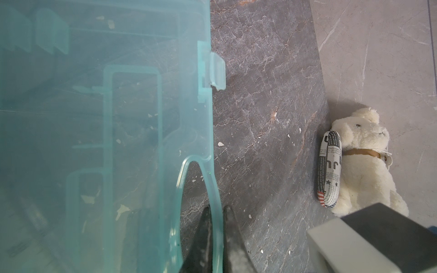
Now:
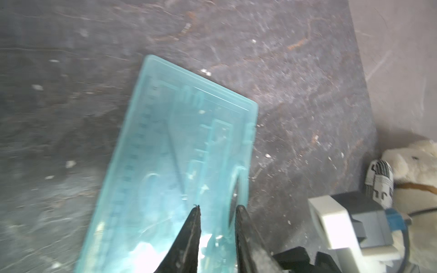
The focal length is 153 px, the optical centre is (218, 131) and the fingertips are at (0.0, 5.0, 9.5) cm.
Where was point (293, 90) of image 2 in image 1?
[248, 59]
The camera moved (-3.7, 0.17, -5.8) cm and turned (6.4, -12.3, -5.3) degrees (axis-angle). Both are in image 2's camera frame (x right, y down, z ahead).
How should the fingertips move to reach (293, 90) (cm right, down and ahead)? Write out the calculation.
Match in image 1: (248, 59)
Lens distortion: small, but non-square pixels can throw off triangulation
Depth by eye ≈ 27.8 cm
Right of the camera ≈ 13.7 cm
Down from the camera ≈ -7.0 cm
From the fingertips = (right, down, depth) − fingertips = (13.7, -7.0, 27.8) − (0.0, 5.0, 9.5) = (13.7, -12.0, 18.3) cm
Between the fingers? no
